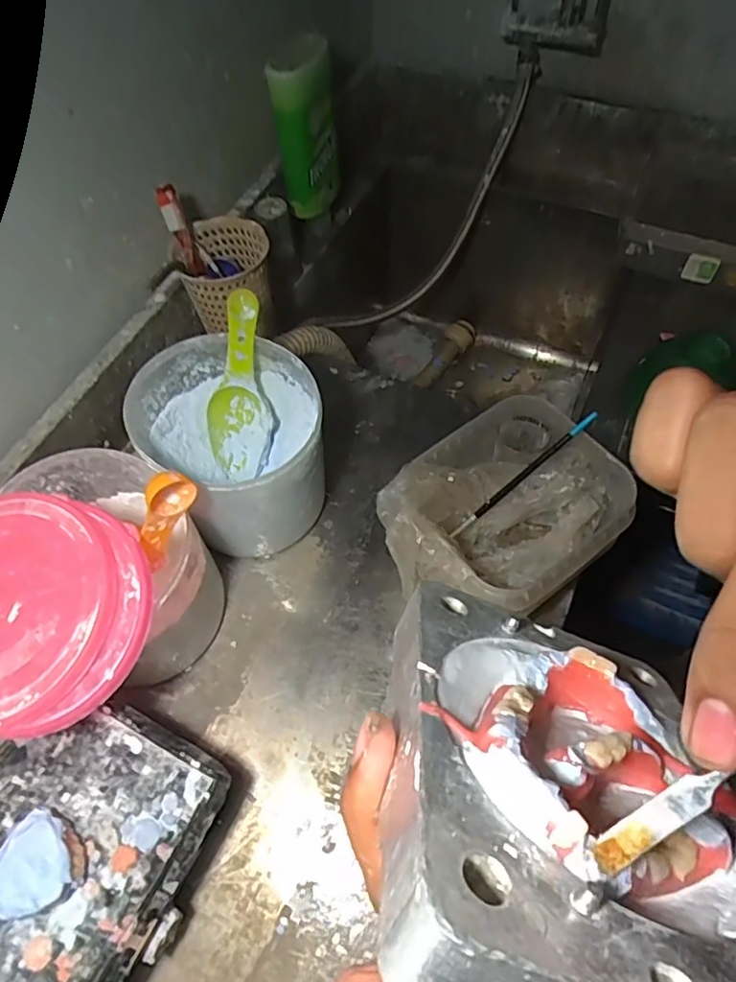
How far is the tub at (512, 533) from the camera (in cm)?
51.9
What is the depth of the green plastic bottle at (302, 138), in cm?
72.4
